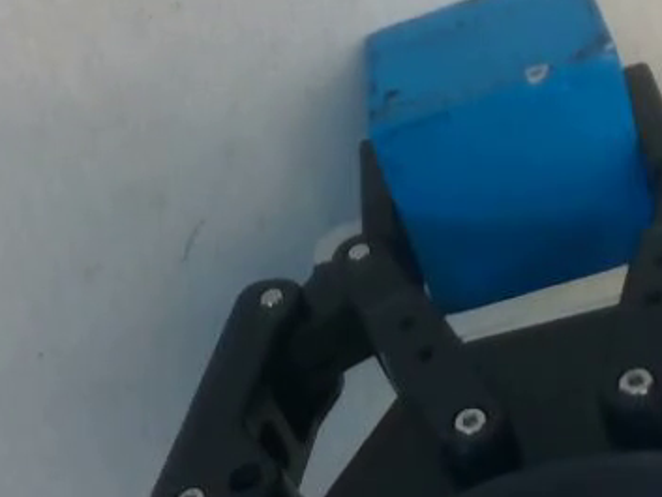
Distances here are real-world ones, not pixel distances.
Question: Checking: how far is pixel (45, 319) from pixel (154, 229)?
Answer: 42 mm

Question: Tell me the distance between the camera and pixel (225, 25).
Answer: 264 mm

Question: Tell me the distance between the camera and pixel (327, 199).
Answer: 288 mm

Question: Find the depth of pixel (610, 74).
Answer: 198 mm

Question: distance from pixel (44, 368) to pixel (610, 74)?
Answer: 186 mm

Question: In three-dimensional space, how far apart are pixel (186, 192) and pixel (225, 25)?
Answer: 45 mm

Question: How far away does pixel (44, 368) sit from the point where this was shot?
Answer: 318 mm

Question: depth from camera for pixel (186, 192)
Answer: 288 mm

